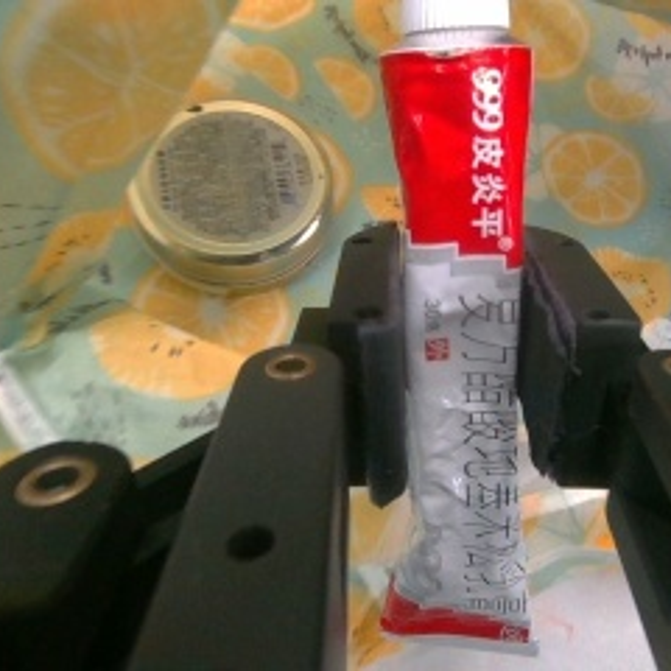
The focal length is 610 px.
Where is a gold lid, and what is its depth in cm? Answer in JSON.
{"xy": [227, 194], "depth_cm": 20.3}
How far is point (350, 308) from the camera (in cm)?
8.8
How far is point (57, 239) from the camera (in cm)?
14.7
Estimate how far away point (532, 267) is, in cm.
10.1
